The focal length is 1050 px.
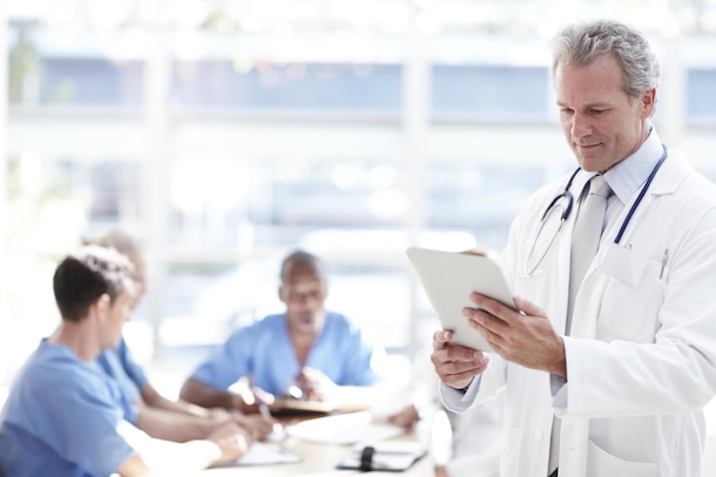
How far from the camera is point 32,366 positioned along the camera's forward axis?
3.01 metres

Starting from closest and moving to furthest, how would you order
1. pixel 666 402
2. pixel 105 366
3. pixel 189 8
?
pixel 666 402, pixel 105 366, pixel 189 8

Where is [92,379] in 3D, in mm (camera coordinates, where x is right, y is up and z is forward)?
(-749, -397, 2971)

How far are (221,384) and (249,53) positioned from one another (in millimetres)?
2458

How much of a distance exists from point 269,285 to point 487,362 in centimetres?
409

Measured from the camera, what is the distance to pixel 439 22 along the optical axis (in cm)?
589

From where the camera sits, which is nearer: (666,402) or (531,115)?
(666,402)

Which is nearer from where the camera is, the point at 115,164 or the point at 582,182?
the point at 582,182

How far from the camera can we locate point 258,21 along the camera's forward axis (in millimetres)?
5955

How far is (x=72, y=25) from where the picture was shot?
5934mm

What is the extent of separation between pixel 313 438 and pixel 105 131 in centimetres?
327

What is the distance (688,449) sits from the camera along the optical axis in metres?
2.02

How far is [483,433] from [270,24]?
310cm

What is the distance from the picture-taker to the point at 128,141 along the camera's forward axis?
20.5 feet

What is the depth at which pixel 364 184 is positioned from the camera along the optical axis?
6243 millimetres

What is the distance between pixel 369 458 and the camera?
10.4ft

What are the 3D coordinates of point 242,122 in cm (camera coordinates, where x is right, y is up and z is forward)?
(-69, 69, 626)

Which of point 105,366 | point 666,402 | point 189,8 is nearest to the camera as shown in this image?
point 666,402

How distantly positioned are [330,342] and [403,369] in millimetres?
1925

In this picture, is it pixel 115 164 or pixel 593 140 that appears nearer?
pixel 593 140

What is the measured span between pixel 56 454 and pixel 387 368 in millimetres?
1822

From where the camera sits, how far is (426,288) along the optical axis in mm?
2018

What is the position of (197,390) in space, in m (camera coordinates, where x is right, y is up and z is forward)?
(-0.65, -0.62, 4.29)
